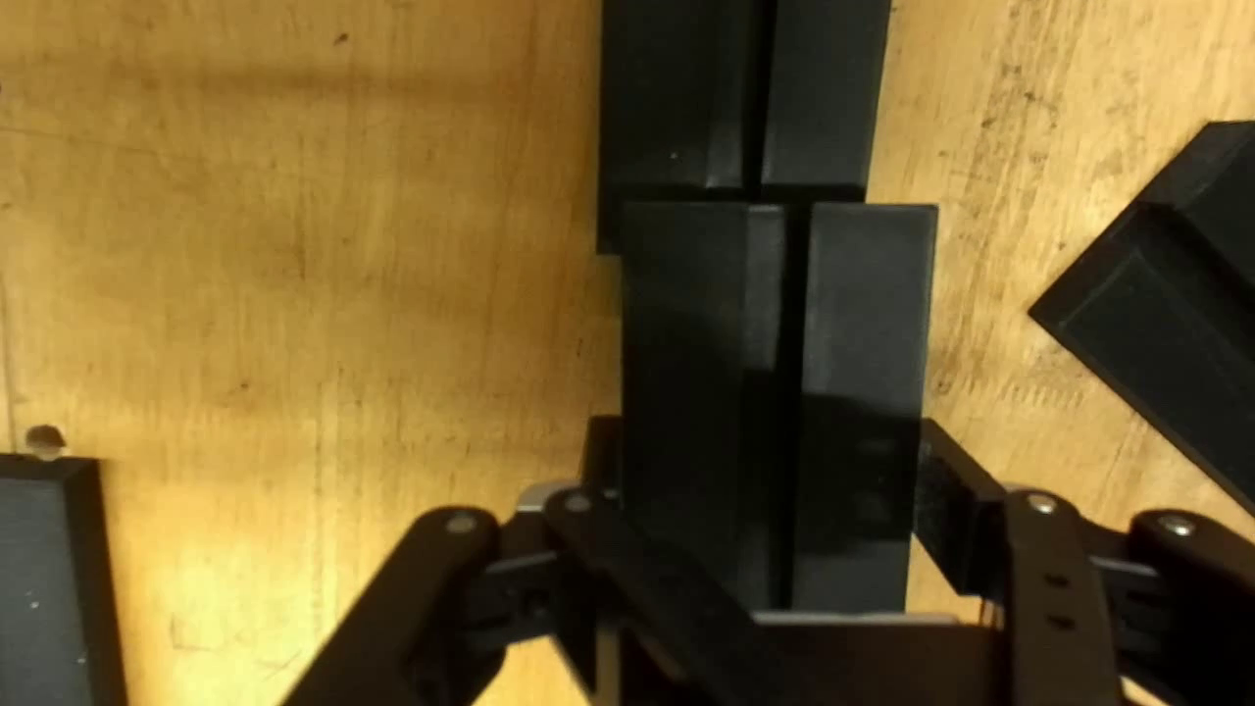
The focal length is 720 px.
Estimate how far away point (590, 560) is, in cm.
10.2
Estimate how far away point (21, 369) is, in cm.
18.5
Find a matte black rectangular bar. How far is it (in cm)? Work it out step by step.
Location: (677, 45)
Opposite edges: (601, 124), (744, 127)
Span in pixels = sqrt((744 - 601)^2 + (127 - 124)^2) = 143 px
Physical span ≈ 3.0 cm
Depth = focal length * physical span / span in pixels = 720 * 3.0 / 143 = 15.1 cm
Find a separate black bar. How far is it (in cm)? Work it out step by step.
Location: (869, 280)
Opposite edges: (801, 403), (920, 412)
Span in pixels = sqrt((920 - 801)^2 + (412 - 403)^2) = 119 px
Physical span ≈ 2.4 cm
Depth = focal length * physical span / span in pixels = 720 * 2.4 / 119 = 14.5 cm
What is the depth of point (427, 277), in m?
0.18
